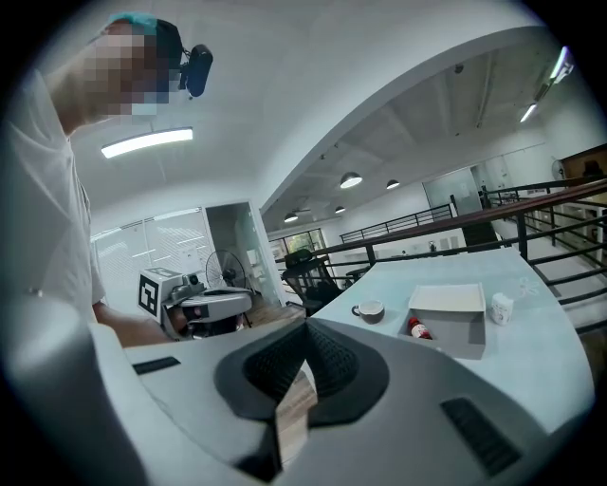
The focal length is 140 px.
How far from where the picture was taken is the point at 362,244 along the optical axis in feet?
4.62

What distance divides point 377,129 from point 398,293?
4.72 metres

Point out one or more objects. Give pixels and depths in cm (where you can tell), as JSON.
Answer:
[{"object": "bottle", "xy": [418, 327], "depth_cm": 32.2}, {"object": "box", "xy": [466, 333]}]

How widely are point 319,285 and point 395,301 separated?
1000 millimetres

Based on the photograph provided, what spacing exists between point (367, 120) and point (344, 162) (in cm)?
180.8

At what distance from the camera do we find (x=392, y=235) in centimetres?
113.7

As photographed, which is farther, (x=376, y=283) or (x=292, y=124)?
(x=292, y=124)

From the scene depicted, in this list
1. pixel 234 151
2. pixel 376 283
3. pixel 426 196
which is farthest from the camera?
pixel 426 196

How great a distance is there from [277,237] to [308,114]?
5070mm

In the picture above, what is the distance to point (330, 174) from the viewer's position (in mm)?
5104

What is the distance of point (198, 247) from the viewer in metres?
2.16

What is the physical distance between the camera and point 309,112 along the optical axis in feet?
4.55

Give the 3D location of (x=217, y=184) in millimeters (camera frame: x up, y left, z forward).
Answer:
(1212, 1736, 2462)

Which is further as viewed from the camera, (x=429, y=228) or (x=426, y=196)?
(x=426, y=196)

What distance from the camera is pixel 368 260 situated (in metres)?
1.40

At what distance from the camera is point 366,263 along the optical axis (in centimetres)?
142.3

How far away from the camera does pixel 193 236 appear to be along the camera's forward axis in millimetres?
2137

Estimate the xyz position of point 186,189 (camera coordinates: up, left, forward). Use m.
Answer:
(1.058, 2.232, 2.134)
